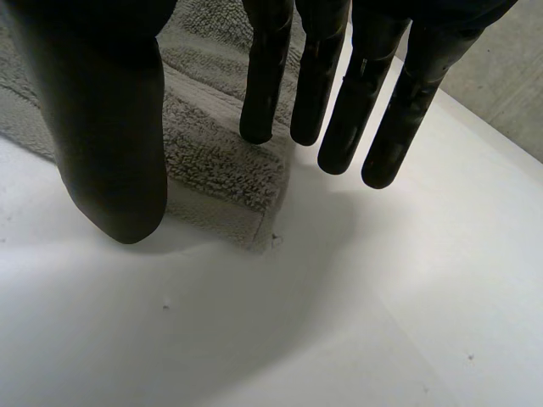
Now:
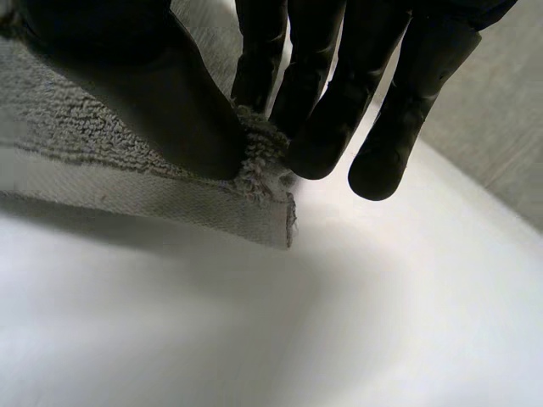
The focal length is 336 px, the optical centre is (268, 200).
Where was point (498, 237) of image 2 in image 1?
[504, 164]
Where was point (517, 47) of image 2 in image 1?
out of view
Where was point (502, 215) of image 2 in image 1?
[506, 147]
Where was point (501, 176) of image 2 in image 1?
[504, 110]
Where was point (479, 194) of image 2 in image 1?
[484, 128]
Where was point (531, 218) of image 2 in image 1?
[532, 149]
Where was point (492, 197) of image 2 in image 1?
[495, 131]
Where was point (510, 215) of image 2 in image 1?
[513, 147]
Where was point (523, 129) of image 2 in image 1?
[529, 60]
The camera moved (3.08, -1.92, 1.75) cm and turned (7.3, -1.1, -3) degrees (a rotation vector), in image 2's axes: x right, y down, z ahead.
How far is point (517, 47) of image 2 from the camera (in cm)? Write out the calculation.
Match in image 1: out of view, so can't triangulate
Depth ≈ 52.3 cm
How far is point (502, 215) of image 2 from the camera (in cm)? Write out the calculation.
Match in image 1: (506, 147)
Lens distortion: small
Corrected for the turn = (506, 147) rotated by (-7.3, 1.1, 3) degrees = (515, 202)
Parallax in x = 515 − 502 = 13 px
Pixels from centre = 515 − 268 = 247 px
Depth = (focal length × move right − pixels from centre × move ahead) ÷ parallax = (336 × 3.08 − 247 × 1.75) ÷ 13 = (1034.88 − 432.25) ÷ 13 = 602.63 ÷ 13 = 46.4 cm
